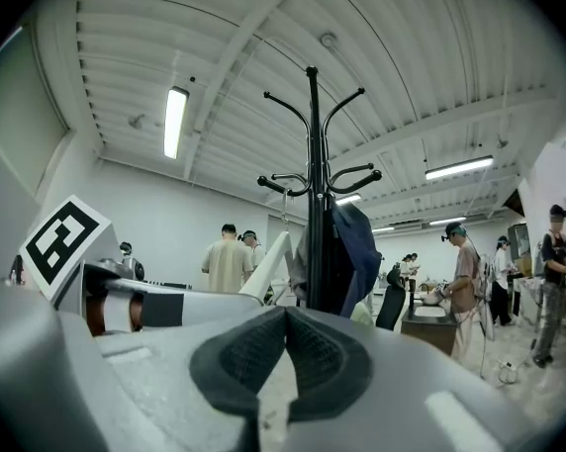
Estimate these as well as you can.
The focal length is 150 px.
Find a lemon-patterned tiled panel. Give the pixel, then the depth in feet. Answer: This image doesn't seem to have a lemon-patterned tiled panel in it.
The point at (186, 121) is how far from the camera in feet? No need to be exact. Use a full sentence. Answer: The range from the camera to the point at (186, 121) is 6ft.
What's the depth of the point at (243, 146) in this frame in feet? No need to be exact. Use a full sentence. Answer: From the lens, the point at (243, 146) is about 8ft away.
